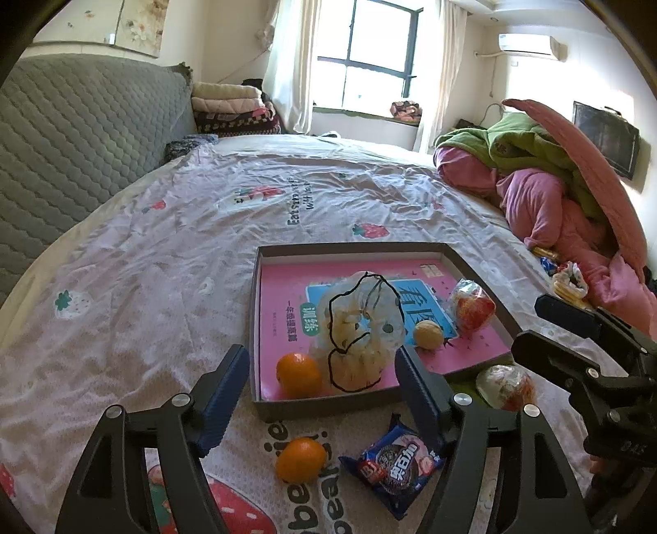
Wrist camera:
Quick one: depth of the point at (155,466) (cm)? That's 12 cm.
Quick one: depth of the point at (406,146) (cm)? That's 269 cm.
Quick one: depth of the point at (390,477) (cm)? That's 13 cm.
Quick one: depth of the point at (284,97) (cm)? That's 195 cm.
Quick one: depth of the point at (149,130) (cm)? That's 76 cm.
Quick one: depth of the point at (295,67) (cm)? That's 177 cm.
